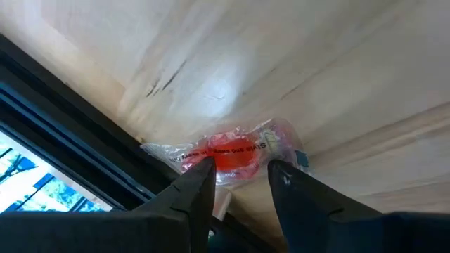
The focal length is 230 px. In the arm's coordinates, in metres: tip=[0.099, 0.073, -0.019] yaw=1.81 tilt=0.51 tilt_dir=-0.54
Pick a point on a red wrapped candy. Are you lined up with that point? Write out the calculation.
Red wrapped candy: at (235, 152)
Where the gripper would land: (248, 166)
Error right in the image ≈ -0.006 m
Error up in the image ≈ 0.008 m
Image right, in the arm's axes = (cos(yaw), sin(yaw)) = (cos(1.81), sin(1.81)) = (-0.237, 0.972)
Image up, in the arm's axes = (-sin(yaw), cos(yaw)) = (-0.972, -0.237)
Move = error right · image right + error up · image up = -0.006 · (-0.237, 0.972) + 0.008 · (-0.972, -0.237) = (-0.006, -0.008) m
Target = tip + move = (0.099, 0.073) + (-0.006, -0.008) = (0.093, 0.065) m
Length of the move = √((-0.006)² + (-0.008)²) = 0.010 m
Lined up (within 0.02 m)? 0.010 < 0.02, so yes
